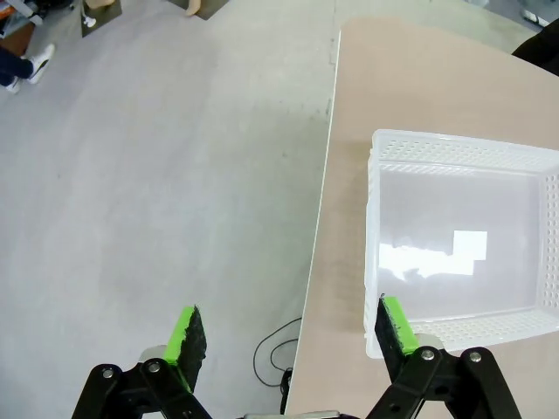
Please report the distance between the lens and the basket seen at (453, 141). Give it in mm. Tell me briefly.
The basket seen at (453, 141) sits 271 millimeters from the camera.
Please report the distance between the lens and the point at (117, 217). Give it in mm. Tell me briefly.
The point at (117, 217) sits 1240 millimeters from the camera.
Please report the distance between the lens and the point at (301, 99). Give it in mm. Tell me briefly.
The point at (301, 99) sits 1229 millimeters from the camera.
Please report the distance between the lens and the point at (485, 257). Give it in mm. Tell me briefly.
The point at (485, 257) sits 332 millimeters from the camera.
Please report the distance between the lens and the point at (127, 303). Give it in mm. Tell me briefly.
The point at (127, 303) sits 1212 millimeters from the camera.
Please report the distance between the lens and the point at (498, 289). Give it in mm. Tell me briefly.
The point at (498, 289) sits 327 millimeters from the camera.
